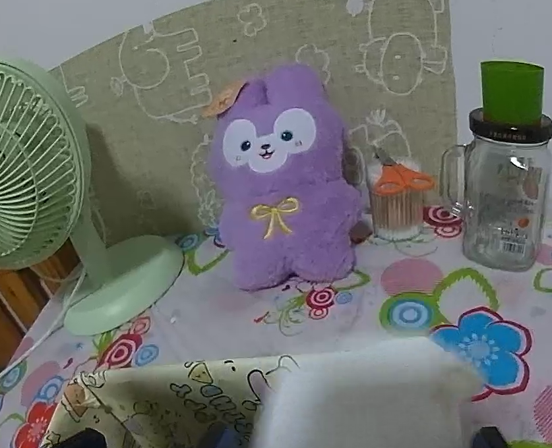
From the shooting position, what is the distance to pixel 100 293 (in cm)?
44.3

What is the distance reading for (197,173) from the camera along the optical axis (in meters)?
0.509

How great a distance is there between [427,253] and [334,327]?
0.127 m

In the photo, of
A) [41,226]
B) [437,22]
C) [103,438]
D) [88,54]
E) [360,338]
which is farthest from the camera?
[88,54]

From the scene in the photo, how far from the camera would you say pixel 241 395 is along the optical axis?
189mm

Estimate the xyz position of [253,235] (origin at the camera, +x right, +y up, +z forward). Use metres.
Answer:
(-0.020, -0.010, 0.372)

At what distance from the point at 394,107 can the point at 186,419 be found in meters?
0.366

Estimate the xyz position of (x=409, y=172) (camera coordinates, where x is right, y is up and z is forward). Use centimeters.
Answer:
(12.1, 5.1, 36.2)

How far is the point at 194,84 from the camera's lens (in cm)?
45.1

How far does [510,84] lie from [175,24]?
348mm

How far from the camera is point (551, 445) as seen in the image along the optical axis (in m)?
0.178

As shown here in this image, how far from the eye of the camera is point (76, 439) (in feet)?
0.475

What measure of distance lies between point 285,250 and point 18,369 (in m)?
0.355

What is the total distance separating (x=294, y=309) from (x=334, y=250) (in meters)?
0.065

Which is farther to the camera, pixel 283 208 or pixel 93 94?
pixel 93 94

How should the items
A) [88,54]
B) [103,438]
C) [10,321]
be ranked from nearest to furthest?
[103,438] < [88,54] < [10,321]

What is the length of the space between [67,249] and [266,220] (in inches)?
15.38

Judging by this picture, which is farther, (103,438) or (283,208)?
(283,208)

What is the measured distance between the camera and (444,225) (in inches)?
16.43

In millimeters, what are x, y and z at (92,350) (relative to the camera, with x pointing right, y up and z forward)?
(-201, -121, 390)

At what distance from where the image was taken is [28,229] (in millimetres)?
320

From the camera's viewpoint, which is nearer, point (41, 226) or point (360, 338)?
point (360, 338)

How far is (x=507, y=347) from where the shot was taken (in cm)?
25.6
